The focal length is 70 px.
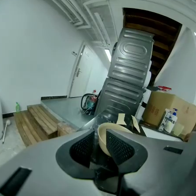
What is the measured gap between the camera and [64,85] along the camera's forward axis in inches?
80.18

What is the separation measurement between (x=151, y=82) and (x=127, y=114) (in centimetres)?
243.3

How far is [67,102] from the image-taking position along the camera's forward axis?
1.940 metres

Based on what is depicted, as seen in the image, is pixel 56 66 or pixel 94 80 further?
pixel 94 80

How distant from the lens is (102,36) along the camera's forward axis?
66.58 inches

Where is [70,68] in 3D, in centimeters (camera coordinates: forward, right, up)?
(198.9, -91.7, 97.0)

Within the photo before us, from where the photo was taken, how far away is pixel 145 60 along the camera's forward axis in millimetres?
660

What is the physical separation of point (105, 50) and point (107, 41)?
45.1cm

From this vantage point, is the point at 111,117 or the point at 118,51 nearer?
the point at 111,117

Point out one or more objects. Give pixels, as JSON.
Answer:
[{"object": "bowl", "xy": [102, 137]}]

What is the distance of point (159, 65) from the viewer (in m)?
1.397

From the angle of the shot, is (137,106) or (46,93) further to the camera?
(46,93)

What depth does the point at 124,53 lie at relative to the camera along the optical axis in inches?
28.88

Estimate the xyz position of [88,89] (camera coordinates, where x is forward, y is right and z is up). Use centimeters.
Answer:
(338.1, -51.0, 44.2)

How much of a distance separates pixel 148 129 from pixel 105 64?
4.403m

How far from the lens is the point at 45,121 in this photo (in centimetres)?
95.8

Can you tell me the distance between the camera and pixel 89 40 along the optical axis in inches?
84.41

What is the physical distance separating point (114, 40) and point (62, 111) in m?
2.799
